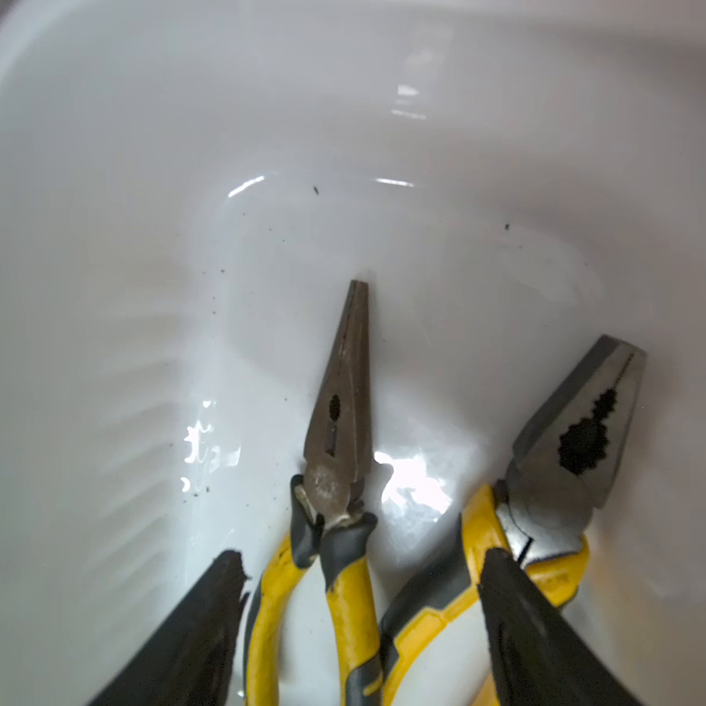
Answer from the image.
find the forward offset of the yellow-handled pliers at (528, 516) from the fingertips along the approach axis
Give it in centimetres.
Answer:
1.5 centimeters
quick check: the yellow-handled pliers at (528, 516) left or right of the tool tip
Answer:
Right
In the gripper frame, how far must I translate up or down so I'm aligned with the yellow-handled pliers at (528, 516) in centimetres?
Answer:
0.2 centimeters up
